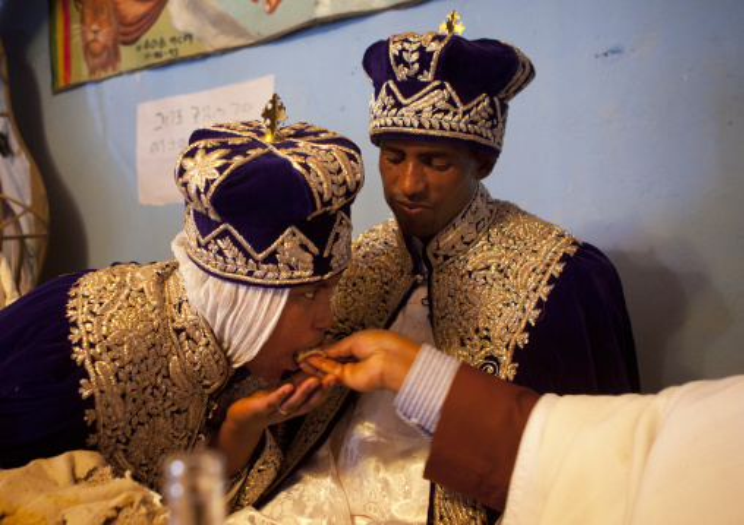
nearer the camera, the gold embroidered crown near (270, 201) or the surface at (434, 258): The gold embroidered crown near (270, 201)
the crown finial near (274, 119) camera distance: 1.35 metres
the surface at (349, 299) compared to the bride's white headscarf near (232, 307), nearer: The bride's white headscarf near (232, 307)
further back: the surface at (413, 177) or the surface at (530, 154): The surface at (530, 154)
